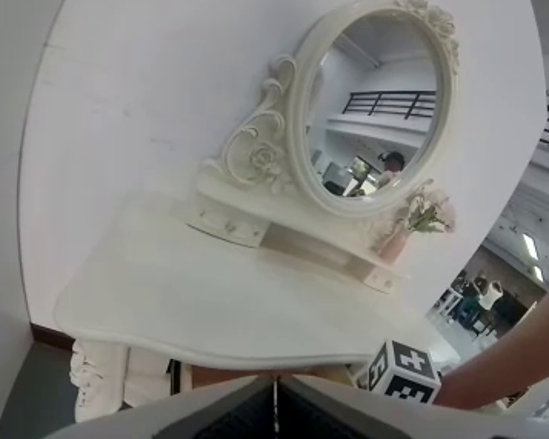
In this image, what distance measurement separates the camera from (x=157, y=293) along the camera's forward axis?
278 mm

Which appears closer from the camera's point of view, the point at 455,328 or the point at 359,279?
the point at 359,279

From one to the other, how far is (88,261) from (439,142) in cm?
92.7

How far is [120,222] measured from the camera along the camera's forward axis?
0.383 m

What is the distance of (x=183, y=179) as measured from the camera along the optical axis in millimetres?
567

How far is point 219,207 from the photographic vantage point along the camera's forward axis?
0.468m

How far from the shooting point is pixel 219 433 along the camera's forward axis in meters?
0.053

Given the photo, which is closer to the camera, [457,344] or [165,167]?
[165,167]

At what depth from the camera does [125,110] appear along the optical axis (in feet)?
1.555

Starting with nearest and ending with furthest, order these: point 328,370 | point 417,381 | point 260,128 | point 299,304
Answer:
point 417,381, point 328,370, point 299,304, point 260,128

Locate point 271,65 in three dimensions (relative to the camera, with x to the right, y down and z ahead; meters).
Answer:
(-0.007, -0.360, 0.510)

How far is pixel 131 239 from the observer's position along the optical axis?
35.4cm

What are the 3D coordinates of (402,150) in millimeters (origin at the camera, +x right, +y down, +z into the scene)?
(406, -234, 700)

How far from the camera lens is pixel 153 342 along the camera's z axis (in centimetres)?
21.0

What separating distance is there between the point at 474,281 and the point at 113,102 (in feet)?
24.896

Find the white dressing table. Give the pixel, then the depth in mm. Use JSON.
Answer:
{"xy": [189, 305], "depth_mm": 287}

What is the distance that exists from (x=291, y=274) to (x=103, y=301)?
1.232 feet

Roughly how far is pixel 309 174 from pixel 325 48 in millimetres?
311
